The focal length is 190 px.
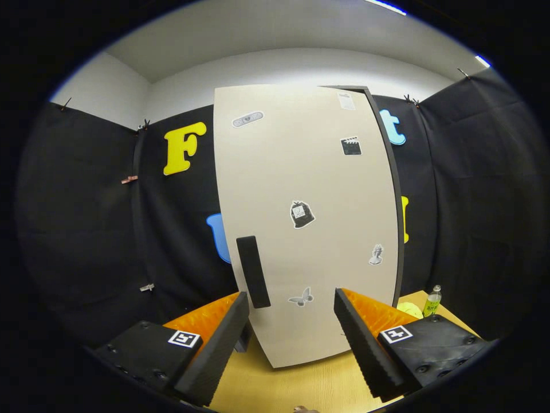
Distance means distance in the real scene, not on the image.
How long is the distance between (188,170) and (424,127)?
4.735 ft

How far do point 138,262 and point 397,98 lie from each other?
189.8 centimetres

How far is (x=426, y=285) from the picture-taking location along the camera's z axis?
2.826ft

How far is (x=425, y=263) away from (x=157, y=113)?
2.070m

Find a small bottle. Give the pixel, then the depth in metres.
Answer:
[432,301], 0.426 metres

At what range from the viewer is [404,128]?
851mm

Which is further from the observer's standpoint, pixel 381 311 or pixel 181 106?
pixel 181 106

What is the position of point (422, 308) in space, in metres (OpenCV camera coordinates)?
(0.663, 0.529, 0.526)

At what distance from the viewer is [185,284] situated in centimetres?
83.1

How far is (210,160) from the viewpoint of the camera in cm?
84.3

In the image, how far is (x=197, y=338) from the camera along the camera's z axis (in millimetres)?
63

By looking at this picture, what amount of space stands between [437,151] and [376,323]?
1269mm

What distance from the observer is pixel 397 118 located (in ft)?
2.801

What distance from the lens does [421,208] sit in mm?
864

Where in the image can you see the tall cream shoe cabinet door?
(307,223)

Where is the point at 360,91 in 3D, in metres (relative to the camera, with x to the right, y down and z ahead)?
(0.208, -0.343, 0.358)

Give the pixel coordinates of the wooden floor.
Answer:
[296,384]

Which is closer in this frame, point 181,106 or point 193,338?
point 193,338

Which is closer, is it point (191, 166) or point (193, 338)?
point (193, 338)

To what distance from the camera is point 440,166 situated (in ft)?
2.592
